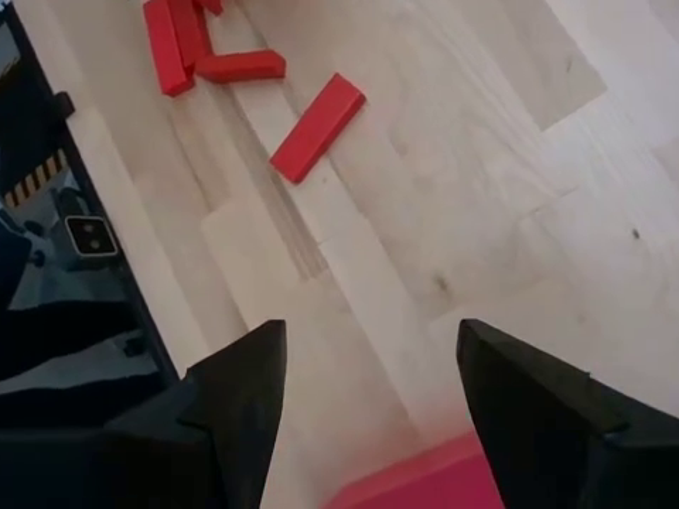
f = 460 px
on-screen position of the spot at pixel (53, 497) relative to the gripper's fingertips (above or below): below
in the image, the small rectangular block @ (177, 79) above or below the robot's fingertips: above
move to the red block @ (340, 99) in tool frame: 0.5 centimetres to the left, 4.6 centimetres up, 27.8 centimetres forward
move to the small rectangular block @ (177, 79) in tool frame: 15.0 centimetres to the left, 6.2 centimetres up, 34.4 centimetres forward
